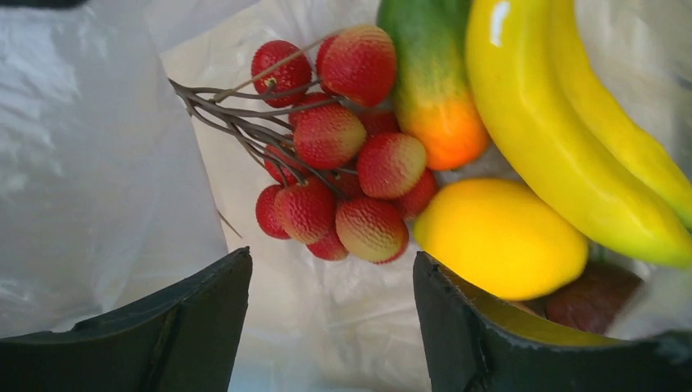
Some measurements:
Operator: Given the fingertips' 7 inches straight-line range, does the lemon lie in range? True or false?
Robot: true
Operator: To get to the lemon, what vertical direction in the photo does the banana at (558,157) need to move in?
Robot: down
Operator: Would the banana need to travel left to come in line with the gripper, which stays still? True or false?
Robot: true
